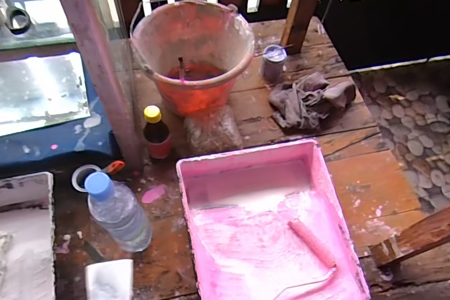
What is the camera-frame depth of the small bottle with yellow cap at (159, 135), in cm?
65.5
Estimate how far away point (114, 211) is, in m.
0.492
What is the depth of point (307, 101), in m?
0.710
